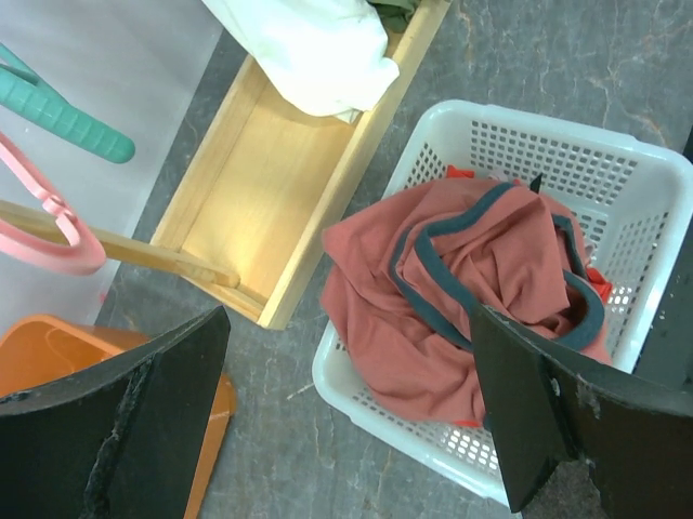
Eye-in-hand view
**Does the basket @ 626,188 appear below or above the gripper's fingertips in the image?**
The basket @ 626,188 appears above the gripper's fingertips in the image.

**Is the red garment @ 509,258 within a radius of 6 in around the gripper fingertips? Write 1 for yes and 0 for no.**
0

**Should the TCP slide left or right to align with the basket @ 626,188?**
Should be right.

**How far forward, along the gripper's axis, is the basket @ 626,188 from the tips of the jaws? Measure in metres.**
0.247 m.

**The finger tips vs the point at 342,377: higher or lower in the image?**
The finger tips are higher in the image.

